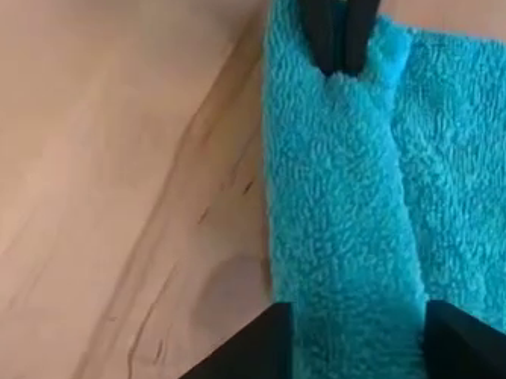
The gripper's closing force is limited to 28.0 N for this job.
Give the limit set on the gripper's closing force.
28.0 N

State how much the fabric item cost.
Can't tell from the photo

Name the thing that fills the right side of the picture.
A towel or cloth

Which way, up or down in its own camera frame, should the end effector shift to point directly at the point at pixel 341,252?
Up

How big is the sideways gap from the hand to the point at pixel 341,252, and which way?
Left 3mm

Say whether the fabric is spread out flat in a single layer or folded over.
Folded over

